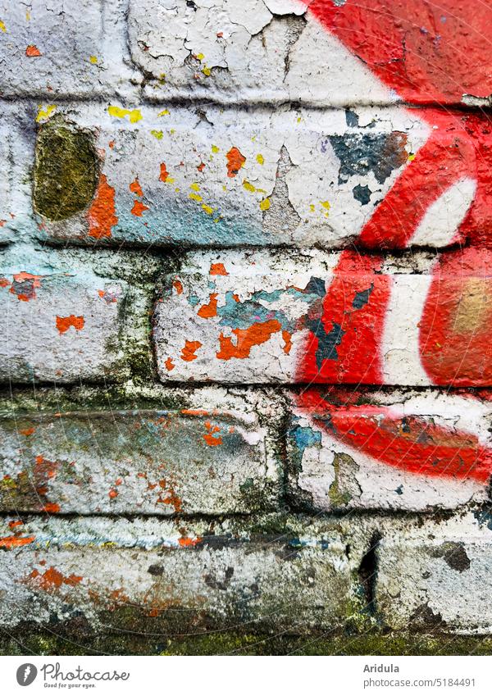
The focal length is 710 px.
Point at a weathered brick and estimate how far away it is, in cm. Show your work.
Pixel: (235, 176)
Edges: (35, 173), (471, 179)
Apparent size = √((471 - 35)² + (179 - 173)²) = 436 px
True size ≈ 23.8 cm
Depth = focal length × true size / apparent size = 710 × 23.8 / 436 = 38.8 cm
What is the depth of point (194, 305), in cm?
39.9
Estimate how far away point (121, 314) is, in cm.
40.0
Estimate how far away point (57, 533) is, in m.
0.411
